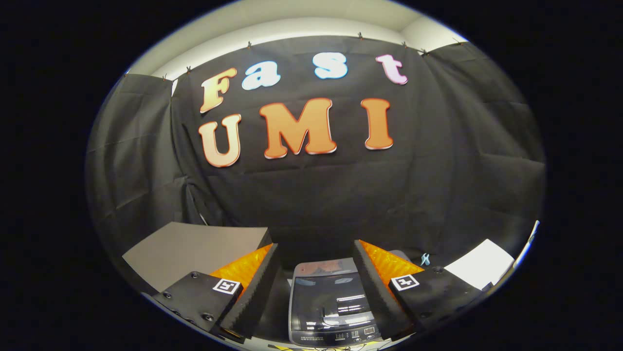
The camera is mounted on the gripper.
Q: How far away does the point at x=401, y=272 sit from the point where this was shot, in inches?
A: Approximately 3.1 inches.
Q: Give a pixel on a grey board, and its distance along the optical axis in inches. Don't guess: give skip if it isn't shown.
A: x=195, y=250, 10.0 inches
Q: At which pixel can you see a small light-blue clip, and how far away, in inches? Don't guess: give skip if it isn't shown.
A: x=425, y=259, 34.7 inches
